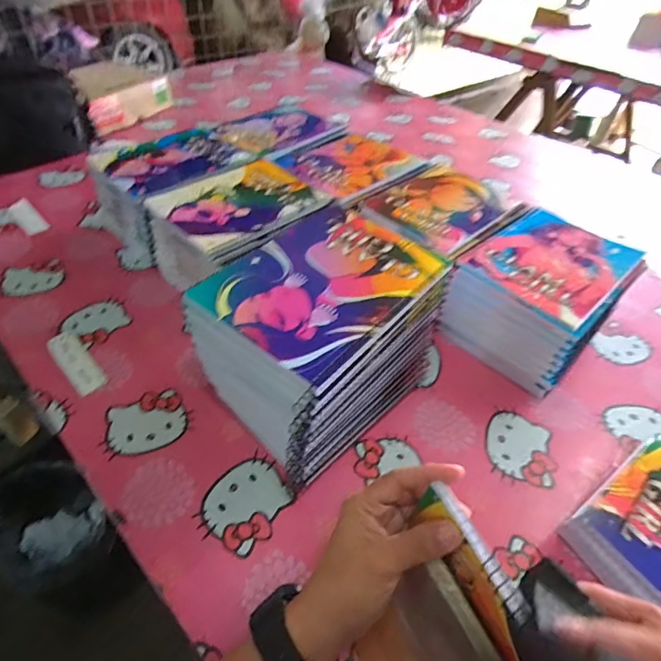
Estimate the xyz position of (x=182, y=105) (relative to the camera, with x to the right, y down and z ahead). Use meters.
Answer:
(-0.395, -0.601, 1.120)

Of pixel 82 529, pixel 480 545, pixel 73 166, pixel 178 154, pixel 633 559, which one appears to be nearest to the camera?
pixel 480 545

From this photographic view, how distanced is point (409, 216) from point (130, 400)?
41.2 centimetres

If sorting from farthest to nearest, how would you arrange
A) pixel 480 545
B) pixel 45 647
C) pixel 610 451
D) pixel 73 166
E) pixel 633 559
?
pixel 45 647 > pixel 73 166 > pixel 610 451 > pixel 633 559 > pixel 480 545

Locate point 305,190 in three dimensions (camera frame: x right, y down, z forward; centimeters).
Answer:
(-3.6, -19.7, 59.2)

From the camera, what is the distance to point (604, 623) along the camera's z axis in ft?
0.658

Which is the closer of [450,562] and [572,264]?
[450,562]

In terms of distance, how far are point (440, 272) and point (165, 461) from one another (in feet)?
1.082

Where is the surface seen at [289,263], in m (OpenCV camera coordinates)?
(-0.037, -0.061, 0.384)

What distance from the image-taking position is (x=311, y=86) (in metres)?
1.309

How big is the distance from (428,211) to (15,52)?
1.203m

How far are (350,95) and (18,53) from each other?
90.3 cm

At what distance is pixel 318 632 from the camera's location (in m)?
0.259

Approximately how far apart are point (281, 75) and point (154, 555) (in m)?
1.366

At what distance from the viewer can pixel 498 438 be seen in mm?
471

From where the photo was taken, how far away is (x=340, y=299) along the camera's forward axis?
0.357 m

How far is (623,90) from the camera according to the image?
1628mm

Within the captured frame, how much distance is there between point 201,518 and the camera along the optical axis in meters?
0.396

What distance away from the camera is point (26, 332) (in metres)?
0.541

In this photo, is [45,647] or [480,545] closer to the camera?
[480,545]

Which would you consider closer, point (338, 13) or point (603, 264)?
point (603, 264)

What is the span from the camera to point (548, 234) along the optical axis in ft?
1.790

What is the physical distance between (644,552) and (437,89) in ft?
8.893
